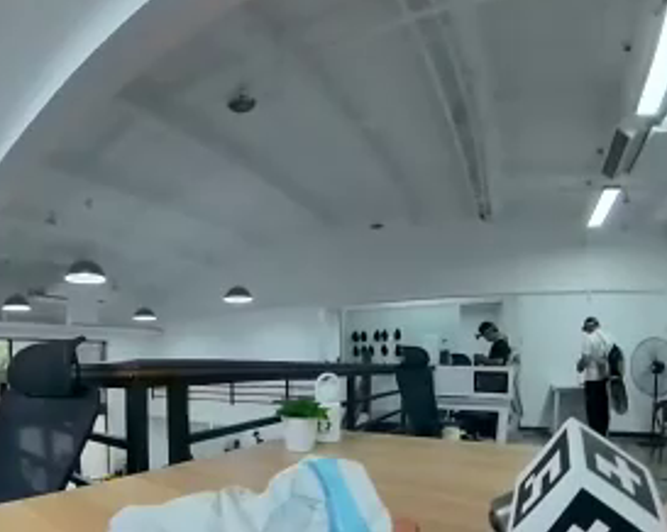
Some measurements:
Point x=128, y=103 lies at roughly 3.25 m from the camera.
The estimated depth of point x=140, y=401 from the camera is 0.83 m.
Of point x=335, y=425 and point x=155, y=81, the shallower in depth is point x=335, y=425.
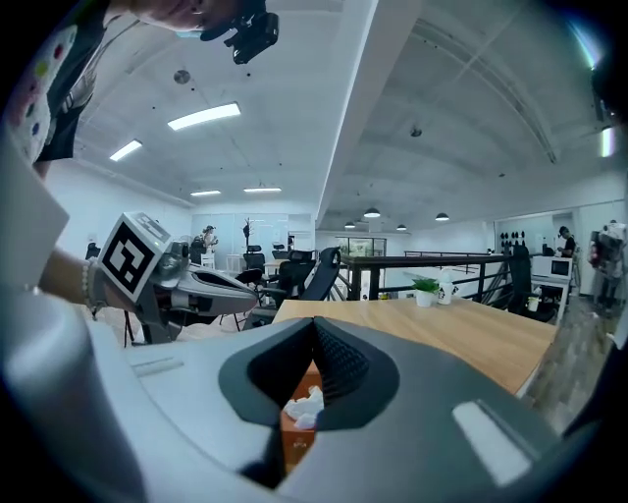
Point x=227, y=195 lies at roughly 5.13 m from the camera.
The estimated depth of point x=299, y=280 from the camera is 1.92 m.
